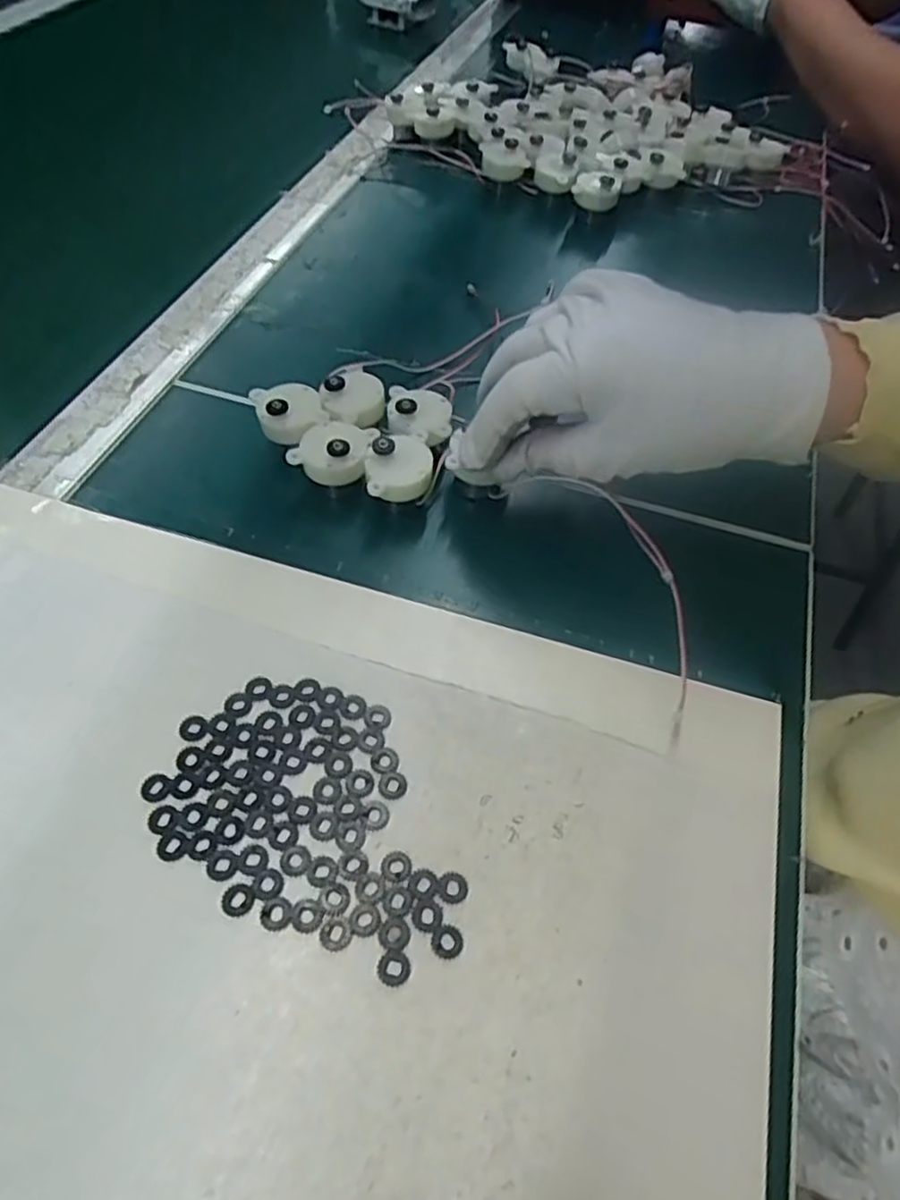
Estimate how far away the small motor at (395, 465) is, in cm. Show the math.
Edges: (364, 469), (433, 469)
Physical span ≈ 3.3 cm
Span in the image = 433 - 364 = 69 px
Focal length ≈ 710 px
Distance from the camera = focal length * physical span / span in the image = 710 * 3.3 / 69 = 34.0 cm
